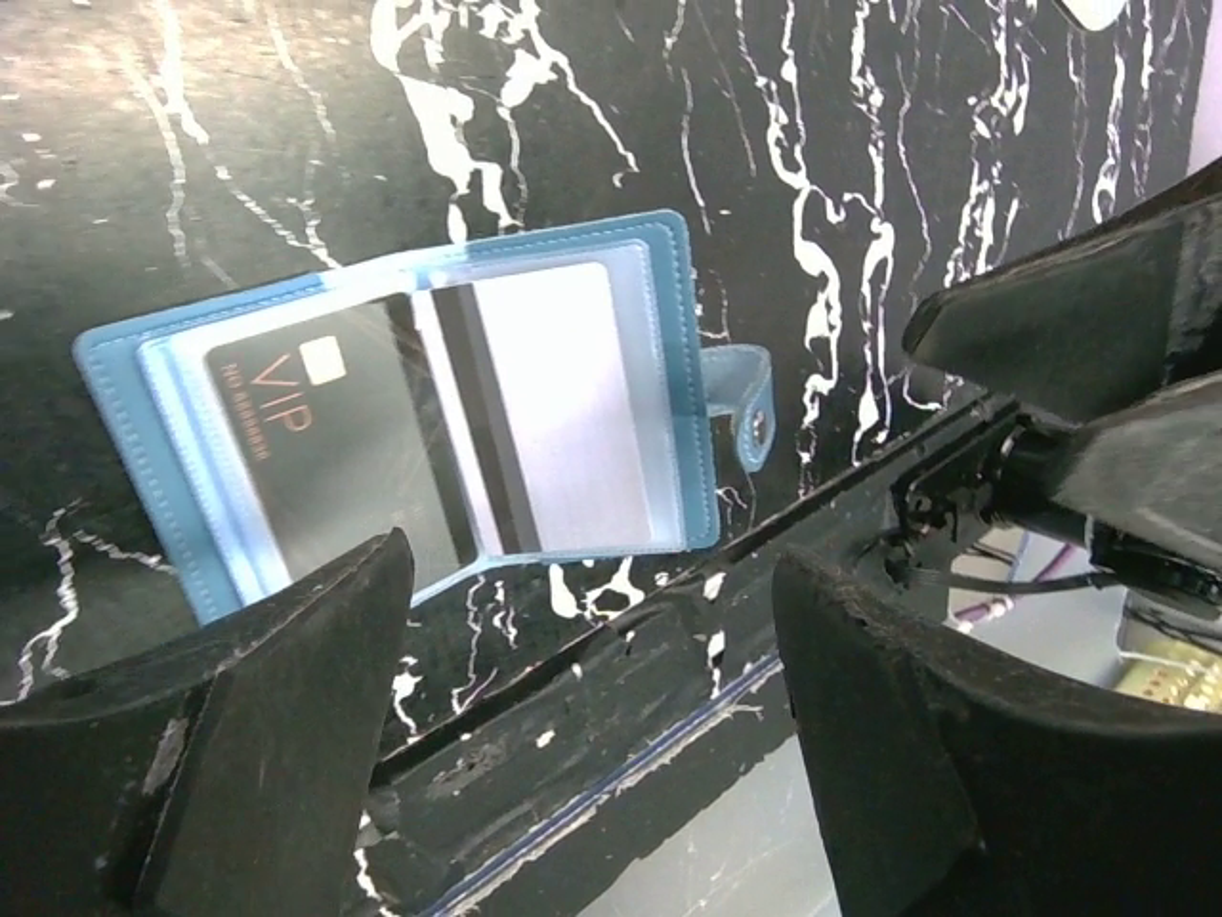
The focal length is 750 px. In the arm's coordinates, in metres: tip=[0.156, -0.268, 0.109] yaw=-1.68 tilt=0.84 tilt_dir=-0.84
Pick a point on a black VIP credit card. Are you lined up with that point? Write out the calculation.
Black VIP credit card: pixel (333, 409)
Where the gripper would land if lowered vertically: (421, 464)
Gap right in the image: about -0.022 m
Gap up in the image: about 0.019 m
Image right, in the arm's axes = (cos(yaw), sin(yaw)) = (cos(-1.68), sin(-1.68)) = (-0.109, -0.994)
Image up, in the arm's axes = (-sin(yaw), cos(yaw)) = (0.994, -0.109)
Move = gap right * image right + gap up * image up = -0.022 * (-0.109, -0.994) + 0.019 * (0.994, -0.109) = (0.021, 0.020) m
Target = tip + move = (0.156, -0.268) + (0.021, 0.020) = (0.177, -0.248) m
Length of the move = sqrt(0.021^2 + 0.020^2) = 0.029 m
Lined up (within 0.02 m)? 0.029 >= 0.02, so no
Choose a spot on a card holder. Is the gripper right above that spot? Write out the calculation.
Card holder: pixel (506, 396)
Where the gripper would land if lowered vertically: (421, 464)
Gap right in the image: about 0.023 m
Gap up in the image: about 0.019 m
Image right, in the arm's axes = (cos(yaw), sin(yaw)) = (cos(-1.68), sin(-1.68)) = (-0.109, -0.994)
Image up, in the arm's axes = (-sin(yaw), cos(yaw)) = (0.994, -0.109)
Move = gap right * image right + gap up * image up = 0.023 * (-0.109, -0.994) + 0.019 * (0.994, -0.109) = (0.016, -0.025) m
Target = tip + move = (0.156, -0.268) + (0.016, -0.025) = (0.172, -0.293) m
Length of the move = sqrt(0.016^2 + (-0.025)^2) = 0.030 m
Lined up (within 0.02 m)? 0.030 >= 0.02, so no
